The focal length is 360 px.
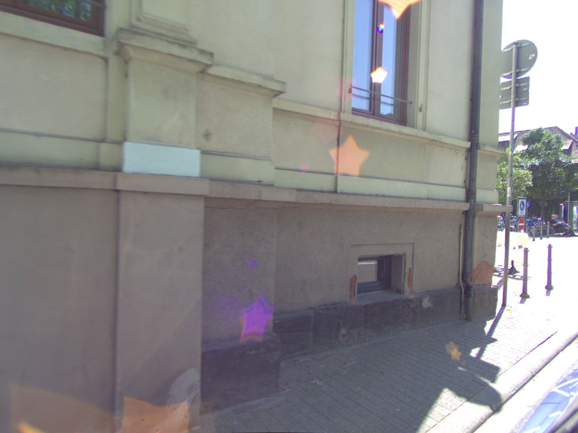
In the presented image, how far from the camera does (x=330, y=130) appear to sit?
147 inches

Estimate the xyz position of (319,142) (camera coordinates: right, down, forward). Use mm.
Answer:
(311, -727, 3666)

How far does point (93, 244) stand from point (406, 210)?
135 inches

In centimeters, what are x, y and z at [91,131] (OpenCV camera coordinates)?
(-122, -51, 216)

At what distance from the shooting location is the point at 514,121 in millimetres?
5830

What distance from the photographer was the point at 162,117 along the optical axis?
224 centimetres

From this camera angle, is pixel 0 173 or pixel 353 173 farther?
pixel 353 173

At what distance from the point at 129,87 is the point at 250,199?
3.54 feet

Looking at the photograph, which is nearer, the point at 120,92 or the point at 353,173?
the point at 120,92

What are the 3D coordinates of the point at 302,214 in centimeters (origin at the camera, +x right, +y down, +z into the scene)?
(13, -2, 350)

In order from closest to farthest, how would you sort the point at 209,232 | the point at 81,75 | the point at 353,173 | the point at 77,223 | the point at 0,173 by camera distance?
the point at 0,173
the point at 77,223
the point at 81,75
the point at 209,232
the point at 353,173

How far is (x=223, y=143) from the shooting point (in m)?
2.64

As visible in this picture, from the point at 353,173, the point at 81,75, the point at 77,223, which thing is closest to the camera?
the point at 77,223

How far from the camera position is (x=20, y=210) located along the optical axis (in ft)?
5.92

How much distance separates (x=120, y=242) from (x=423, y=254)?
3643mm

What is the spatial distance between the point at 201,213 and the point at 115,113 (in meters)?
0.81

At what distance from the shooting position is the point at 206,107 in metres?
2.54

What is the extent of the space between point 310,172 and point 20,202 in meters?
2.41

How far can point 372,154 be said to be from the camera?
4.03 metres

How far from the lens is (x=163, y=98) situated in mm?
2228

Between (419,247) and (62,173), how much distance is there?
3.89 meters

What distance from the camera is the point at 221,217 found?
2.59 metres
